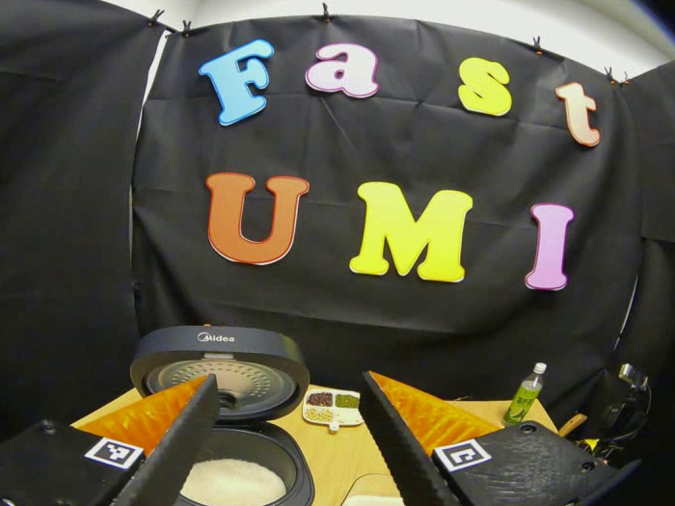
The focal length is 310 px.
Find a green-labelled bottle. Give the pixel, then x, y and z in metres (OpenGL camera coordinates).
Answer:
(523, 393), at (0.427, -0.354, -0.531)

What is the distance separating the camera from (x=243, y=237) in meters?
0.832

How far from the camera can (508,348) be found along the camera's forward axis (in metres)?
0.766

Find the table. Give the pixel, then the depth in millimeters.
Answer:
(334, 462), 451 millimeters

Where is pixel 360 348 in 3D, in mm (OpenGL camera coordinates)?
(70, -310, -844)

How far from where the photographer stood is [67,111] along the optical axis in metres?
0.499

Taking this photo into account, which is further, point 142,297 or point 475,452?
point 142,297

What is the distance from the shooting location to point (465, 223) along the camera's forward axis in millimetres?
782

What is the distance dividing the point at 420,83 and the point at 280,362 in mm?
852

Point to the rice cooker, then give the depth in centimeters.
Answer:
(243, 466), 38.4 centimeters

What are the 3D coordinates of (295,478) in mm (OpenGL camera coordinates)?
(-42, -336, -298)

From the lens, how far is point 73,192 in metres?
0.595

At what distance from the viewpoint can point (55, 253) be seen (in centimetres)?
56.6

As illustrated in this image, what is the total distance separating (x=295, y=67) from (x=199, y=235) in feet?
2.099

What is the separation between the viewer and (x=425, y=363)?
0.831 m

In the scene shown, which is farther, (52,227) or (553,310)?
(553,310)

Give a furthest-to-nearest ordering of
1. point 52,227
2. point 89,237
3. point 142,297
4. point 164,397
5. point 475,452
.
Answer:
point 142,297, point 89,237, point 52,227, point 164,397, point 475,452

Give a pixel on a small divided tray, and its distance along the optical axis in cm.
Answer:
(334,406), 63.2 cm

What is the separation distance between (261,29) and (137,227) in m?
0.846

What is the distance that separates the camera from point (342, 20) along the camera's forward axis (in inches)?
27.30

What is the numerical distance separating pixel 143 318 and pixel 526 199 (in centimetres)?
127.3
